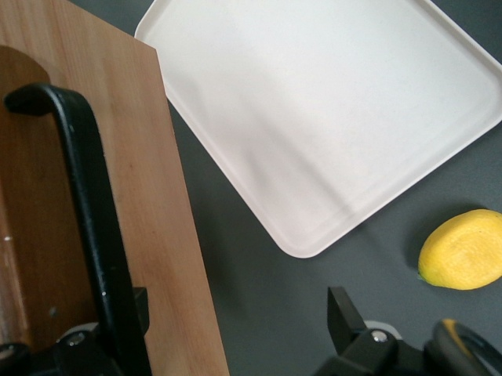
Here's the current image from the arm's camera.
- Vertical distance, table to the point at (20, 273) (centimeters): 28
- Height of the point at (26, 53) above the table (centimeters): 25
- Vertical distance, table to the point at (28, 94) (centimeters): 27
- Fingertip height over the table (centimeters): 21
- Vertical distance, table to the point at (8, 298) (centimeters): 28
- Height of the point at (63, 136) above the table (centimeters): 27
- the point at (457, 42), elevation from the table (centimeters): 0
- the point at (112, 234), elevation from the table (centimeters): 26
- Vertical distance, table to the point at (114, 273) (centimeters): 27
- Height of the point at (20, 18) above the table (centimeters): 25
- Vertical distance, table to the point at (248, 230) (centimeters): 0
